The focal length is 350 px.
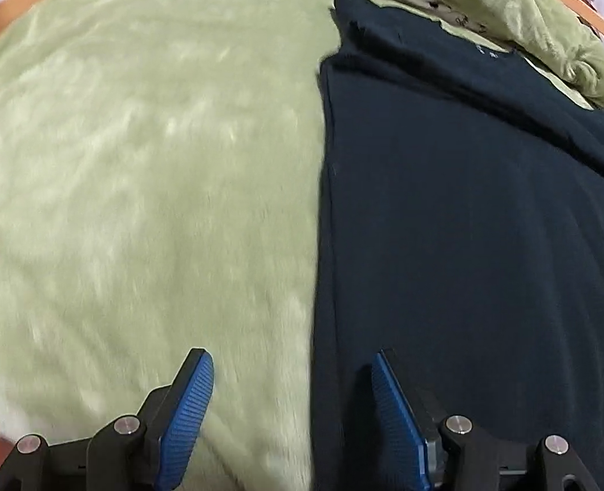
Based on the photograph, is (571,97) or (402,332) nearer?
(402,332)

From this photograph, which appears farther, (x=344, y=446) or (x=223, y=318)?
(x=223, y=318)

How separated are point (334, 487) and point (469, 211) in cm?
17.9

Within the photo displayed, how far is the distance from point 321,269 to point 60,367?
4.94 inches

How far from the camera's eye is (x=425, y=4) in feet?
1.815

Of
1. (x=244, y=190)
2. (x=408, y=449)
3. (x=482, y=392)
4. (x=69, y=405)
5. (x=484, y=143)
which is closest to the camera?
(x=408, y=449)

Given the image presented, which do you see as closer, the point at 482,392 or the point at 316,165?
the point at 482,392

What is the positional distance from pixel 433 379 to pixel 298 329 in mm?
64

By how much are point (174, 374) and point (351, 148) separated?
17.1 centimetres

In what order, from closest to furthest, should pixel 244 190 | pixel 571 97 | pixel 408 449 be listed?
pixel 408 449
pixel 244 190
pixel 571 97

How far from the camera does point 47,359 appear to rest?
0.111 meters

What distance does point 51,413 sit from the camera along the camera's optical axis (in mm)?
99

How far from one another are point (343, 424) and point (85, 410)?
3.98 inches

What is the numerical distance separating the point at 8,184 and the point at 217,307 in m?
0.155

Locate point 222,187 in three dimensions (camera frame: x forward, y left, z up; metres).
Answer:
(0.189, 0.044, 0.032)

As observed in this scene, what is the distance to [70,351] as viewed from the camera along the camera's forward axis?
0.117 m

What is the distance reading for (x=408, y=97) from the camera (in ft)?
0.935

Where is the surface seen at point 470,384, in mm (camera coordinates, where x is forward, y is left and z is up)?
(139, -78, -62)

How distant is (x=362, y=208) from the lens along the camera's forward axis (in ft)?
0.631

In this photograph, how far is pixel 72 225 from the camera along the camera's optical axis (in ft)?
0.498

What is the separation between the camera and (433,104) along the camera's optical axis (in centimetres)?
28.8

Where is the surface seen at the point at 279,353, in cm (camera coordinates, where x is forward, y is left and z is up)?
(13.9, 0.9, -4.4)

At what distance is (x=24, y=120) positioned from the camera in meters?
0.191
